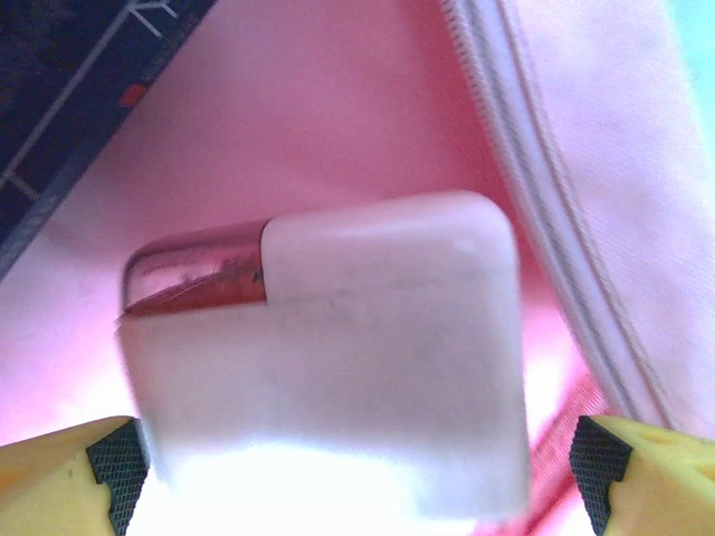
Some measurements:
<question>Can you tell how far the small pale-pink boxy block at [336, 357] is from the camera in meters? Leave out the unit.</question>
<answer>0.081</answer>
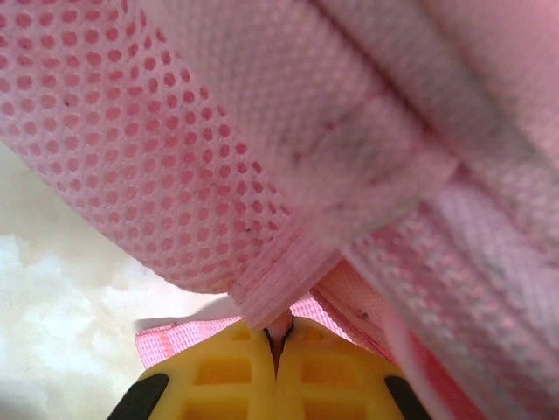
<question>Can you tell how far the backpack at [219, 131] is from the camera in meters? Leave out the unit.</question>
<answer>0.068</answer>
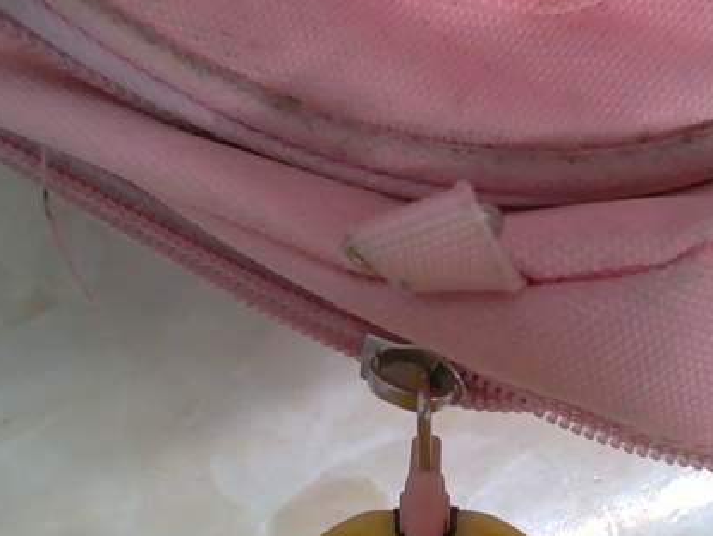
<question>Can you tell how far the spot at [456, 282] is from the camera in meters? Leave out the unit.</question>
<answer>0.074</answer>
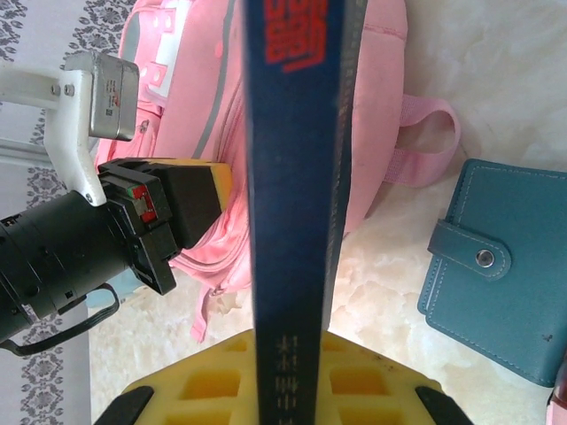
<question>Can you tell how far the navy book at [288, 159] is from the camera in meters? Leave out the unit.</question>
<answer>0.043</answer>
